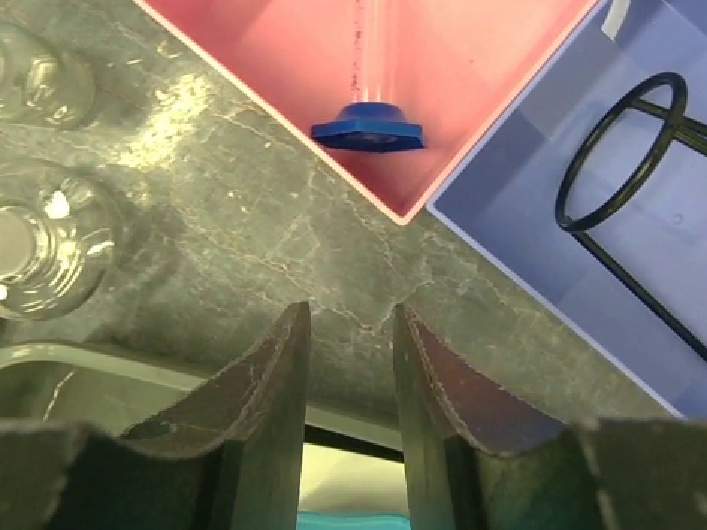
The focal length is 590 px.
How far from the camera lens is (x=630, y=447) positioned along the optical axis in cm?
3.3

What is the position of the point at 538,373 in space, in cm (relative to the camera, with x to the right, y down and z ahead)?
(10.2, 6.0, 32.2)

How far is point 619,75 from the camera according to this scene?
0.295 metres

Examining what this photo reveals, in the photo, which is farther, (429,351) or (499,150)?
(499,150)

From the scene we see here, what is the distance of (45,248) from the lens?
26.4 cm

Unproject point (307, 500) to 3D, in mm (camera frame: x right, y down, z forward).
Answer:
(-23, 118, 297)

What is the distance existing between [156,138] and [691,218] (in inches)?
11.33

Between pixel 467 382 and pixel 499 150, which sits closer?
pixel 467 382

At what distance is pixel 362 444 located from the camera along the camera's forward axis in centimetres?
29.6

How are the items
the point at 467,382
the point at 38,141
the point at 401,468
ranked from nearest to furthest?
the point at 467,382 < the point at 401,468 < the point at 38,141

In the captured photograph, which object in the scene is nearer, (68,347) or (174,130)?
(68,347)

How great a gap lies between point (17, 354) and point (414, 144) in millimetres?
207

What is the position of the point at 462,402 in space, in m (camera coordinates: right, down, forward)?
(0.016, 0.020, 0.086)

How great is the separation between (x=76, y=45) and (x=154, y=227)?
0.106m

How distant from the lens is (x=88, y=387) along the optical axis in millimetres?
330

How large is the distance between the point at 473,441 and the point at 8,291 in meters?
0.264

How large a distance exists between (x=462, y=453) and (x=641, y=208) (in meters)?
0.284

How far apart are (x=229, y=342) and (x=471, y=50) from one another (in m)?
0.204

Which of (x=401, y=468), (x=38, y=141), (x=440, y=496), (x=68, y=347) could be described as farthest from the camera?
(x=38, y=141)

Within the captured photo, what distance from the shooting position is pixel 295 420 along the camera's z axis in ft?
0.358

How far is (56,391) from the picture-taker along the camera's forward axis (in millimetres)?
329

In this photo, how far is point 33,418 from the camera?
32.8cm

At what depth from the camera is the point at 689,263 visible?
306 mm
